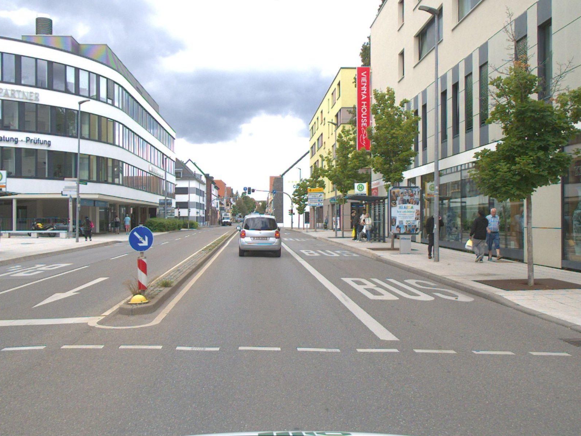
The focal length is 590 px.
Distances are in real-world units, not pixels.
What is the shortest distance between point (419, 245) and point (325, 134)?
45468 millimetres

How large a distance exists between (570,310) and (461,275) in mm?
5125

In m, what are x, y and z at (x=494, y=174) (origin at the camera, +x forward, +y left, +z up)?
(13.39, -4.60, 0.93)

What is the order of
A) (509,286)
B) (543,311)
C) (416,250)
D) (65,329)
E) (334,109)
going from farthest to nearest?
1. (334,109)
2. (416,250)
3. (509,286)
4. (543,311)
5. (65,329)

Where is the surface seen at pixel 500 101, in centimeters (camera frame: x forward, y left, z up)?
(1402, -499, 263)

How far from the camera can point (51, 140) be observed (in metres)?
49.8

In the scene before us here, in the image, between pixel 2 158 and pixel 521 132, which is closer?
pixel 521 132

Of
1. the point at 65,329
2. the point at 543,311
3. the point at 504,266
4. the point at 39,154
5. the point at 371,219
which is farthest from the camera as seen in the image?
the point at 39,154

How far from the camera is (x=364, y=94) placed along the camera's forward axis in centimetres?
4384

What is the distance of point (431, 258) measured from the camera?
20756 millimetres

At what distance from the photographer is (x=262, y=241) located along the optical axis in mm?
21844

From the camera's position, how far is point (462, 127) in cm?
2498

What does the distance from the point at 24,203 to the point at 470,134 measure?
44438 mm

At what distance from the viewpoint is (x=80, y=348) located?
264 inches

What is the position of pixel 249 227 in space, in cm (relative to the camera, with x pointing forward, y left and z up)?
(2202, 154, -35)

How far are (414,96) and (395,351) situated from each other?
2718 cm

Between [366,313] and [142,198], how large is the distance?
62978 millimetres

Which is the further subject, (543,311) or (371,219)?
(371,219)

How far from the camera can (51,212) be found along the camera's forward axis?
5439 cm

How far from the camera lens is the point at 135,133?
65894 mm

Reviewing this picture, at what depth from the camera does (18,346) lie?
694cm

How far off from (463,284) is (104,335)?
8.68m
